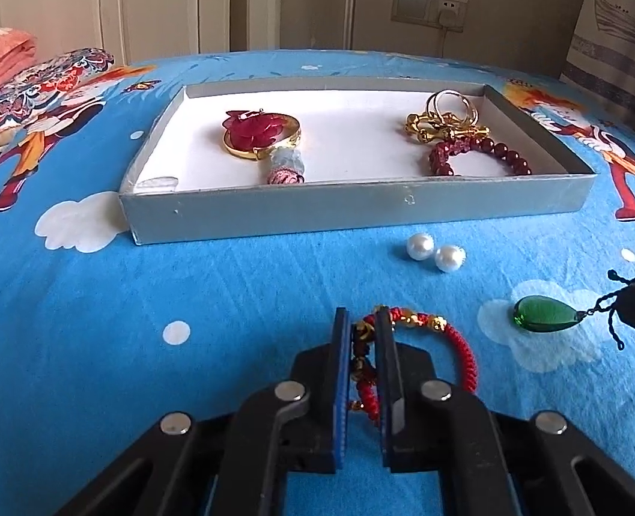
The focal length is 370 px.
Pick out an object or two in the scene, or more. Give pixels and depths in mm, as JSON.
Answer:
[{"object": "blue cartoon sheet", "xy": [63, 314], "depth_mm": 154}]

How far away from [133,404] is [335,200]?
0.133m

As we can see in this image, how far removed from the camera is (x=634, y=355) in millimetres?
132

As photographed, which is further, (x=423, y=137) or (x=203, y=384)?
(x=423, y=137)

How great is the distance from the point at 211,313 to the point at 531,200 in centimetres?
19.3

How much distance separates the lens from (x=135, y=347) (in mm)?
146

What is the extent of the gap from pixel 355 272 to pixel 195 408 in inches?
3.83

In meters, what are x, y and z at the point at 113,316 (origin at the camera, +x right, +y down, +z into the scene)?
(-0.098, 0.029, 0.156)

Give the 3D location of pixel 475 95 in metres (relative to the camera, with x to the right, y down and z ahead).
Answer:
(0.155, -0.161, 0.320)

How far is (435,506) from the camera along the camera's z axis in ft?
0.330

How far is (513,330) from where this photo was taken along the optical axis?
0.497ft

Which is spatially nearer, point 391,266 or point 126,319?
point 126,319

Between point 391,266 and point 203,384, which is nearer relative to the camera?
point 203,384

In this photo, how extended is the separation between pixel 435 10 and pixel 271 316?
2.784 ft

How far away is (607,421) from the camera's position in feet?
0.366

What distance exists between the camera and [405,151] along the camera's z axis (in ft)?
0.857

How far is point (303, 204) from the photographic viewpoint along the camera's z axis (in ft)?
0.599

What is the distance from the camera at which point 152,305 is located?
0.162 m
